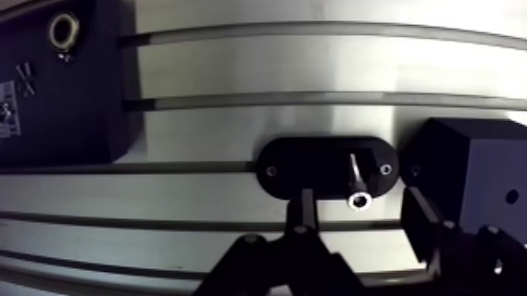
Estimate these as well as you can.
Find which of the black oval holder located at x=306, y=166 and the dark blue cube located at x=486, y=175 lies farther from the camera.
The black oval holder is further away.
